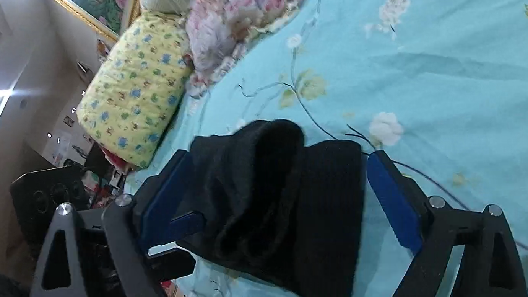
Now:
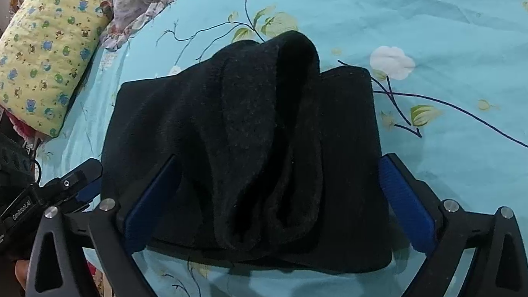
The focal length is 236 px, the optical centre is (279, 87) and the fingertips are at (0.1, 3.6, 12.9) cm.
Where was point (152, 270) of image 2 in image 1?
[203, 277]
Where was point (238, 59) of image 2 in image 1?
[240, 142]
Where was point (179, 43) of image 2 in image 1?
[246, 98]
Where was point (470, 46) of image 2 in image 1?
[461, 109]
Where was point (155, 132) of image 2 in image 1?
[203, 183]
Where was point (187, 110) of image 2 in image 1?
[215, 171]
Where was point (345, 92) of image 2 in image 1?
[318, 164]
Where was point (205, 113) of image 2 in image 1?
[222, 175]
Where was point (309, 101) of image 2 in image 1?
[295, 169]
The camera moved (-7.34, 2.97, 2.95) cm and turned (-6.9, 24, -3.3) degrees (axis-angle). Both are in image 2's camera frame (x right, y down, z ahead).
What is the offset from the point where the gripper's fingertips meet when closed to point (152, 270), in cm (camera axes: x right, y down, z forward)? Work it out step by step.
In image 1: (203, 277)
Lens distortion: too large to triangulate
Depth by eye ≈ 16.4 cm
Right of the camera ≈ -13.4 cm
Down from the camera ≈ 19.3 cm
From the fingertips = (right, down, depth) − fingertips = (-13.4, 19.3, 16.4) − (0.1, 3.6, 12.9) = (-13.5, 15.7, 3.5) cm
Between the fingers? no
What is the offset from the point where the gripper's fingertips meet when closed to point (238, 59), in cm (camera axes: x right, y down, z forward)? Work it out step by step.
In image 1: (240, 142)
Lens distortion: small
With the camera's turn undone = (240, 142) rotated by (6.9, -24, 3.3) degrees = (123, 114)
Shift in x = 123 − 238 = -115 px
Pixels from centre = 123 − 279 = -156 px
Depth = (focal length × move right − pixels from centre × move ahead) / shift = (236 × (-7.34) − (-156) × 2.95) / (-115) = (-1732.24 − (-460.2)) / (-115) = -1272.04 / (-115) = 11.1 cm
Right of the camera = (x − centre x) × depth / focal length = (238 − 279) × 11.1 / 236 = -1.9 cm
Down from the camera = (y − centre y) × depth / focal length = (59 − 87) × 11.1 / 236 = -1.3 cm
From the fingertips = (right, down, depth) − fingertips = (-1.9, -1.3, 11.1) − (0.1, 3.6, 12.9) = (-2.0, -4.9, -1.8) cm
Between the fingers? no
